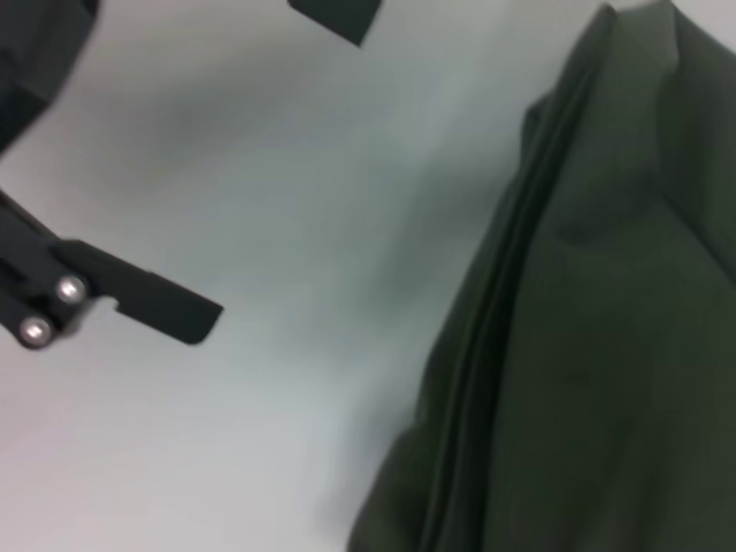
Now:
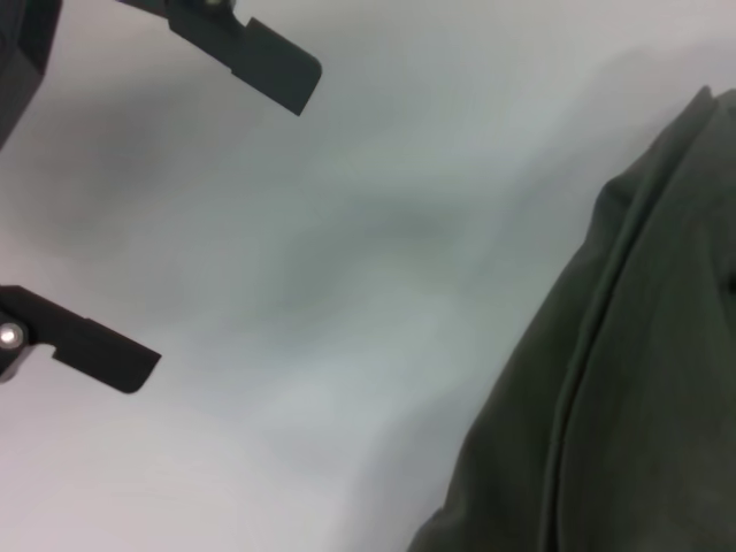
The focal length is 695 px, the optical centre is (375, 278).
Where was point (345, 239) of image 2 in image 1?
[392, 202]
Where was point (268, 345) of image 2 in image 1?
[330, 303]
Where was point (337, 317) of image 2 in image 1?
[391, 274]
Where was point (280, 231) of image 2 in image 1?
[332, 199]
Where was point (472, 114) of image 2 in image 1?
[501, 76]
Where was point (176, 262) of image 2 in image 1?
[241, 234]
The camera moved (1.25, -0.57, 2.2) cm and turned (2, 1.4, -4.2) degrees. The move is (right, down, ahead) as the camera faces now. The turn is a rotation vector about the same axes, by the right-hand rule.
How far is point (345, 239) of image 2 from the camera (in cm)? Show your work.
Same point in image 1: (392, 202)
Lens distortion: small
Without the rotation = (392, 202) rotated by (-2, -1.4, 4.2) degrees = (380, 227)
Shift in x = 380 - 345 = 35 px
Pixels from centre = 380 - 375 = 5 px
Depth = (focal length · move right - pixels from centre · move ahead) / shift = (695 · 1.25 - 5 · 2.2) / 35 = (868.75 - 11) / 35 = 857.75 / 35 = 24.5 cm
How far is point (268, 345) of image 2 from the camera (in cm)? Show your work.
Same point in image 1: (330, 303)
Lens distortion: small
Without the rotation = (330, 303) rotated by (-2, -1.4, 4.2) degrees = (310, 323)
Shift in x = 310 - 268 = 42 px
Pixels from centre = 310 - 375 = -65 px
Depth = (focal length · move right - pixels from centre · move ahead) / shift = (695 · 1.25 - (-65) · 2.2) / 42 = (868.75 - (-143)) / 42 = 1011.75 / 42 = 24.1 cm
